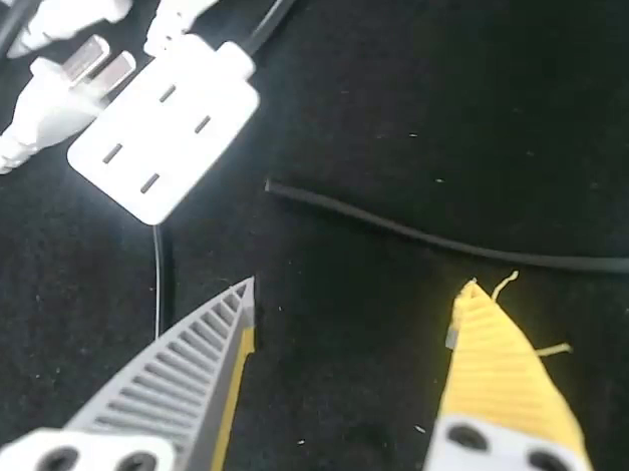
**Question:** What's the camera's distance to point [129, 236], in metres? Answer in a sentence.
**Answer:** It's 0.146 metres away.

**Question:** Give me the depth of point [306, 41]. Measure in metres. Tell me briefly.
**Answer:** Roughly 0.146 metres.

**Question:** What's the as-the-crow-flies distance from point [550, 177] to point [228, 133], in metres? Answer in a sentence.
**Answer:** I'd say 0.108 metres.

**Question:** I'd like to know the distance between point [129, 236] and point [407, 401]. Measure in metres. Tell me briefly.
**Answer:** About 0.107 metres.

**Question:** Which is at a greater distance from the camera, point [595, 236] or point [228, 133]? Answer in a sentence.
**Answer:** I think point [595, 236].

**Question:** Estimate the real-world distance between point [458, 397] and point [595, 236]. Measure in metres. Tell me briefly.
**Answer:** 0.101 metres or so.

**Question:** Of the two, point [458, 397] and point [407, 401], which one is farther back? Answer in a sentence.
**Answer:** Point [407, 401] sits farther back.

